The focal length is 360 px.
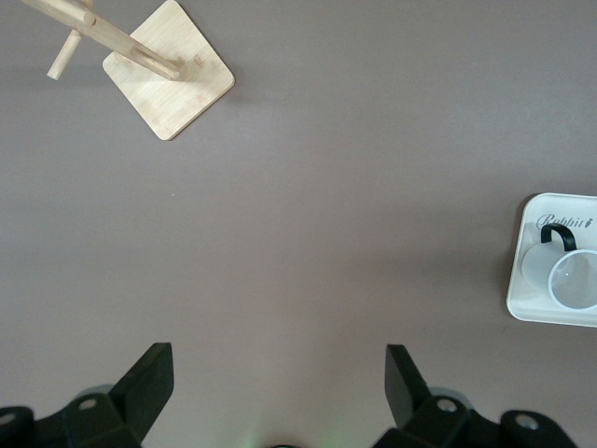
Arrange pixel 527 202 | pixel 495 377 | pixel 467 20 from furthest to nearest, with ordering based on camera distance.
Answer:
pixel 495 377
pixel 527 202
pixel 467 20

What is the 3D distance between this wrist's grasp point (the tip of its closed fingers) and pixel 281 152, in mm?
475

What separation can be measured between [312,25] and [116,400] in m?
0.588

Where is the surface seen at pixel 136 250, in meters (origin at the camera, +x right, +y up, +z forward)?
(-0.295, -0.041, 0.645)

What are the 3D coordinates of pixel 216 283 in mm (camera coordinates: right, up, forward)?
(-151, -99, 647)

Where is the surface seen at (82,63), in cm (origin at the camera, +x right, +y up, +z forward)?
(-36.3, 27.3, 59.3)

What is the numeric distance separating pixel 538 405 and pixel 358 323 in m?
0.364

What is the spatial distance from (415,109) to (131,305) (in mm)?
604

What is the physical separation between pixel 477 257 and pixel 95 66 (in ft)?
2.343

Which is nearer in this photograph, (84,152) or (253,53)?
(253,53)

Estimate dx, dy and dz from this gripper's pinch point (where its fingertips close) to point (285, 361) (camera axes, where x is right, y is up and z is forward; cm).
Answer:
(-1.8, -18.5, 50.2)

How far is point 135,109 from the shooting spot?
602mm

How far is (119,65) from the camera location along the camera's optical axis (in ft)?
1.918

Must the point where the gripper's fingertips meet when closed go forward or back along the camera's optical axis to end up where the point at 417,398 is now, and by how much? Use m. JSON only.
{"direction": "back", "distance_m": 0.050}

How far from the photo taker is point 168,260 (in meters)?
0.645

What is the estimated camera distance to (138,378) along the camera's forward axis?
121mm

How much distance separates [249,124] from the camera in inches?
23.44

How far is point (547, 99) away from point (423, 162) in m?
0.210

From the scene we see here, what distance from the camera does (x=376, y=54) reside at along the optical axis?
1.855 feet

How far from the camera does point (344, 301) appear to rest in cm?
64.0

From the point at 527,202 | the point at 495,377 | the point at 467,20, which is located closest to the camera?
the point at 467,20

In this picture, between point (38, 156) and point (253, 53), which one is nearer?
point (253, 53)

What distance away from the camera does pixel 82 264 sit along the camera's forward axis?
2.152ft

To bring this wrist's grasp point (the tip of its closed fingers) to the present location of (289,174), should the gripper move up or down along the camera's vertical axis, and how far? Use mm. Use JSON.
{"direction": "up", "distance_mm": 152}

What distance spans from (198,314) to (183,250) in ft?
0.396

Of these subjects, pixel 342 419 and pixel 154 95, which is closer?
pixel 154 95

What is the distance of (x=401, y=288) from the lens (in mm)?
630
